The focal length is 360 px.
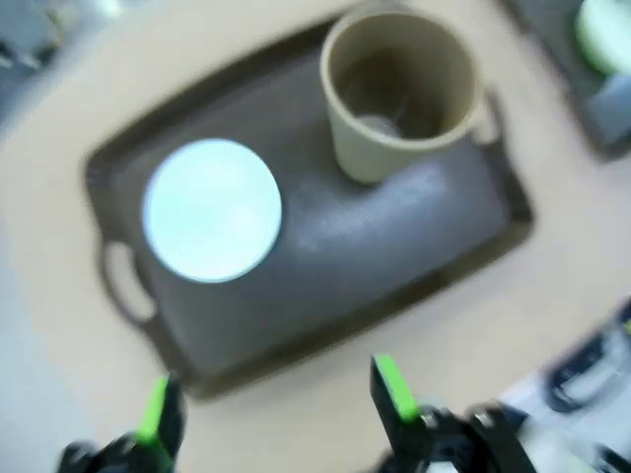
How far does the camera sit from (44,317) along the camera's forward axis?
0.35 metres

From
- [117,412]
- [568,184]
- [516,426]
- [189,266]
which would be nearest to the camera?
[189,266]

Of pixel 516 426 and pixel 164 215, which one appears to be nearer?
pixel 164 215

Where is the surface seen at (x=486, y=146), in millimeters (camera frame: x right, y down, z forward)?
(180, -98, 320)

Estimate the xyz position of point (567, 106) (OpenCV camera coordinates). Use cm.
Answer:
(30.1, -15.9, 31.5)

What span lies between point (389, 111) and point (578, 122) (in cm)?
23.8

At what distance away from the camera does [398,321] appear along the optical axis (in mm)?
331

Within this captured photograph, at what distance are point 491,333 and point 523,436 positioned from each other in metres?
0.30

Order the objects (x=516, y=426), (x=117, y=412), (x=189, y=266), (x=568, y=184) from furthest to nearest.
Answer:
(x=516, y=426)
(x=117, y=412)
(x=568, y=184)
(x=189, y=266)

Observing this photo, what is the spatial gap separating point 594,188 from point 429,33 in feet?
0.98

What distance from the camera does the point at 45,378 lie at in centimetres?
35.7

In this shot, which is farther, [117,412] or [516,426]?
[516,426]

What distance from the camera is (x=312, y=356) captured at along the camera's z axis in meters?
0.31

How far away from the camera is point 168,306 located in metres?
0.34

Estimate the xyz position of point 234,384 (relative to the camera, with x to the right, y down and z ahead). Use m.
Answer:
(-0.069, 0.133, 0.316)

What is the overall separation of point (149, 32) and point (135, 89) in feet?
0.26

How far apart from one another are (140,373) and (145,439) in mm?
305

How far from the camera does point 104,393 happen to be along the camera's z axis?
35.1 cm

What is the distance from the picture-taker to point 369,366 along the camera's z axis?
1.092 ft

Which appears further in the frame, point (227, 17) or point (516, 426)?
point (516, 426)

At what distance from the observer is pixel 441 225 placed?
12.75 inches

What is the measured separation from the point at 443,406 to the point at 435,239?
6.88 inches

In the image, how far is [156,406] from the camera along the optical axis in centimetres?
10.5
